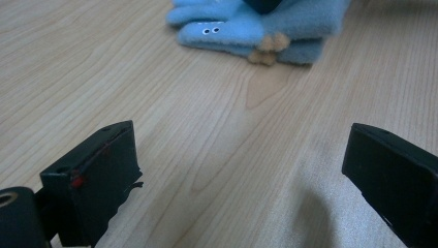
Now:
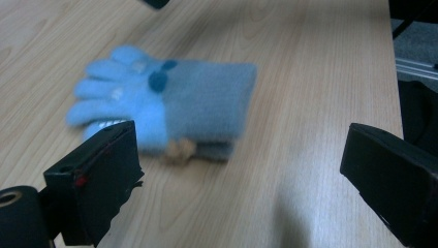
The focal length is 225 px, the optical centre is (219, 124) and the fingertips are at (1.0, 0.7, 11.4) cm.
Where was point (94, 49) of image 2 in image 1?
out of view
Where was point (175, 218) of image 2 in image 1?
[260, 102]
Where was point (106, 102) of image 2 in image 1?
[207, 5]
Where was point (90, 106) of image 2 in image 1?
[190, 8]
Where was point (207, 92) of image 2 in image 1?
out of view
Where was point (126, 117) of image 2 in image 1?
[224, 18]
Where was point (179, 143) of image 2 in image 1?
[274, 36]
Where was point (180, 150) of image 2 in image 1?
[274, 43]
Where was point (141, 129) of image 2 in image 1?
[237, 28]
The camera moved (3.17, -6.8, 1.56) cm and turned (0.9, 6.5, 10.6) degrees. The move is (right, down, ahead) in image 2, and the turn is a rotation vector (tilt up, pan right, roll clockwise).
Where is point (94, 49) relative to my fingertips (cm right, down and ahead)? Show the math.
Same point in image 1: out of view, so can't triangulate
Depth by eye: about 21.5 cm
Right of the camera = (x - centre x) * depth / focal length = (94 - 219) * 21.5 / 225 = -11.9 cm
Down from the camera = (y - centre y) * depth / focal length = (49 - 124) * 21.5 / 225 = -7.2 cm
From the fingertips = (right, down, depth) - fingertips = (-11.9, -7.2, 21.5) - (1.0, 0.7, 11.4) = (-12.9, -7.9, 10.1) cm
Between the fingers? no
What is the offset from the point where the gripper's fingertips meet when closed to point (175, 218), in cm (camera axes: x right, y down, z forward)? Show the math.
Same point in image 1: (260, 102)
Lens distortion: small
With the camera's turn undone = (260, 102) rotated by (-0.9, -6.5, -10.6) degrees = (230, 101)
Shift in y = 101 - 218 = -117 px
Pixels from centre = 101 - 124 = -23 px
Depth = (focal length * move down - pixels from centre * move ahead) / shift = (225 * (-6.8) - (-23) * 1.56) / (-117) = (-1530 - (-35.88)) / (-117) = -1494.12 / (-117) = 12.8 cm
Right of the camera = (x - centre x) * depth / focal length = (175 - 219) * 12.8 / 225 = -2.5 cm
Down from the camera = (y - centre y) * depth / focal length = (218 - 124) * 12.8 / 225 = 5.3 cm
From the fingertips = (right, down, depth) - fingertips = (-2.5, 5.3, 12.8) - (1.0, 0.7, 11.4) = (-3.5, 4.6, 1.4) cm
Between the fingers? no
